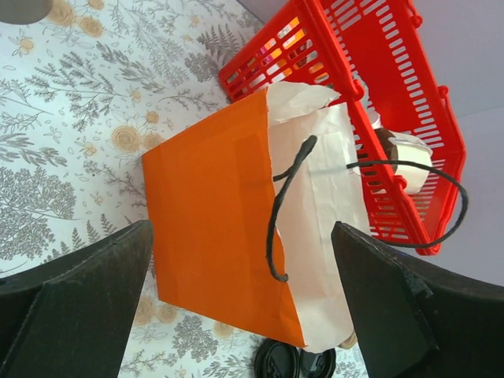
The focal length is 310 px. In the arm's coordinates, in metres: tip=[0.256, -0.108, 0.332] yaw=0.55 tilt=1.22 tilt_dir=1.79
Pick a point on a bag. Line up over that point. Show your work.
Bag: pixel (213, 213)
Going straight down, the gripper lands at: (77, 246)
Gap right in the picture ≈ 0.083 m
Gap up in the picture ≈ 0.031 m
Picture right, in the arm's axes = (cos(yaw), sin(yaw)) = (cos(0.55), sin(0.55)) = (0.853, 0.523)
Picture up, in the arm's axes = (-sin(yaw), cos(yaw)) = (-0.523, 0.853)
Move = gap right × picture right + gap up × picture up = 0.083 × (0.853, 0.523) + 0.031 × (-0.523, 0.853) = (0.055, 0.070) m
Target = tip + move = (0.256, -0.108) + (0.055, 0.070) = (0.311, -0.038) m
Distance to move = √(0.055² + 0.070²) = 0.089 m
Lined up before the move (within 0.02 m)? 0.089 ≥ 0.02, so no
